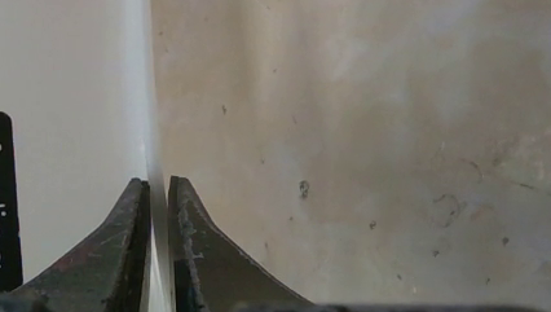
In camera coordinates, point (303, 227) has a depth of 190 millimetres.
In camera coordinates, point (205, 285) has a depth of 80 millimetres.
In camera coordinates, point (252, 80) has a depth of 200 millimetres.
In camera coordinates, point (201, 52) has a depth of 215 millimetres.
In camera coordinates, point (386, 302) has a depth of 174 millimetres.
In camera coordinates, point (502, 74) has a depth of 153 millimetres.
